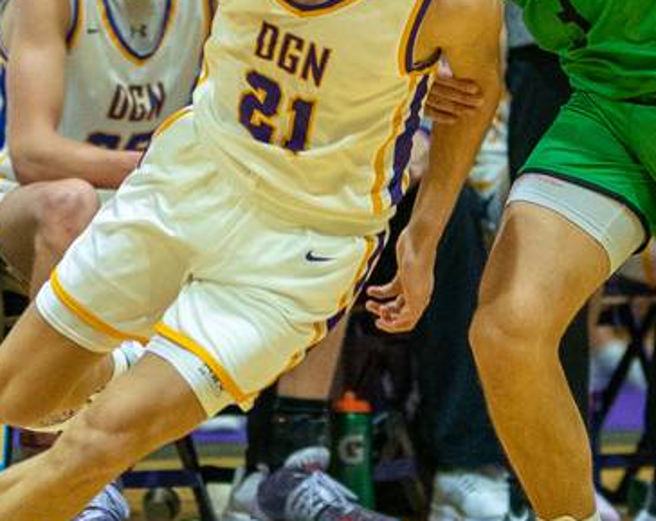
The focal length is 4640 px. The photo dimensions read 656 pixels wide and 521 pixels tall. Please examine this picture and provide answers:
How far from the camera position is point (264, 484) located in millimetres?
13395

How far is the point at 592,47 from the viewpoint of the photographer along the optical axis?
10.2 m

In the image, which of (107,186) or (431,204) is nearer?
(431,204)

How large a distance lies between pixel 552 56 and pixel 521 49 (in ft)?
0.89

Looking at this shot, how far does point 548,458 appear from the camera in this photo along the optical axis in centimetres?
983

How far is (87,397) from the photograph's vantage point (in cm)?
1010

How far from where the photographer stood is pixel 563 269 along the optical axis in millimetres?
9779

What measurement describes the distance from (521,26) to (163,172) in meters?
3.47

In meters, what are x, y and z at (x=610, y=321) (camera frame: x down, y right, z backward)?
(0.21, 0.94, -15.54)

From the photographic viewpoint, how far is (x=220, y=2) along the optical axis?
972 centimetres

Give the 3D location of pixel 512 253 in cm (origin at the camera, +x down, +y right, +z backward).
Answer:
(-2, 39, -986)

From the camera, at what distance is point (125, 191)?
975cm

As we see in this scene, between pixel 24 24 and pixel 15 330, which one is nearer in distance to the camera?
pixel 15 330

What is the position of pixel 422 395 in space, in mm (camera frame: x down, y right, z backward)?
(417, 292, -14346)

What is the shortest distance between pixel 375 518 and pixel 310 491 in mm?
200

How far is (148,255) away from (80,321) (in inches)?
7.8

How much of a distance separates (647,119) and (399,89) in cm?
70

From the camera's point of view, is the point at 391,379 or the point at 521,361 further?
the point at 391,379

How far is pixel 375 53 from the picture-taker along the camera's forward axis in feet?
31.4

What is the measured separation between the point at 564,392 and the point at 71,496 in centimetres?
125

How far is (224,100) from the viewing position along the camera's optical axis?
9717 millimetres
